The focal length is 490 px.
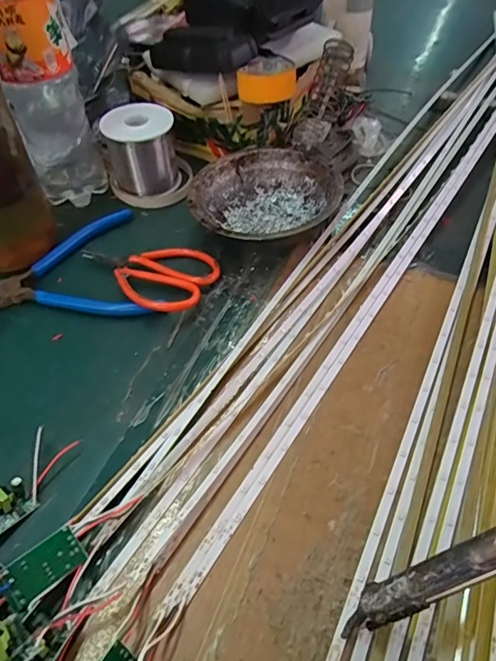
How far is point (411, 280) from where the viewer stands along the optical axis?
38.7cm

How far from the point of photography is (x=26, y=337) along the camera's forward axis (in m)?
0.364

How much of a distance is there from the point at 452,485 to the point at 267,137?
1.197 feet

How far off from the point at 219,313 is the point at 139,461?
132 mm

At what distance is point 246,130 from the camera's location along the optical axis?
0.471 metres

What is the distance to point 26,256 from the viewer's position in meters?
0.430

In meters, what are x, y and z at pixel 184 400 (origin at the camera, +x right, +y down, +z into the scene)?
(-0.042, 0.047, 0.323)

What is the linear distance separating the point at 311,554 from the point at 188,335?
6.78 inches

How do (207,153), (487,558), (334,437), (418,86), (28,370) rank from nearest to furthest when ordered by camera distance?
(487,558) < (334,437) < (28,370) < (207,153) < (418,86)

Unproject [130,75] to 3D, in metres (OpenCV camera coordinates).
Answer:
(-0.122, -0.263, 0.502)

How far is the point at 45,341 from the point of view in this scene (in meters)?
0.361

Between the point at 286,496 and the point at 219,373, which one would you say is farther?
the point at 219,373

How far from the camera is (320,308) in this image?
370 millimetres

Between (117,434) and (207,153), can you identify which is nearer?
(117,434)

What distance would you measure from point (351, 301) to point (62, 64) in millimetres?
292

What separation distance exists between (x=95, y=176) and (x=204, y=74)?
0.462 feet

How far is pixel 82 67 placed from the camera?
0.530 meters

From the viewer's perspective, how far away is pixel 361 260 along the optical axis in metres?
0.407

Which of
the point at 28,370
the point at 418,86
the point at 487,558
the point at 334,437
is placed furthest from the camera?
the point at 418,86

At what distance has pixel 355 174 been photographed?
0.491 meters

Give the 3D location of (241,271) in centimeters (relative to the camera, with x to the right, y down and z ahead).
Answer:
(-0.5, -4.9, 40.5)

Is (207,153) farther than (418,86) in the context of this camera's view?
No
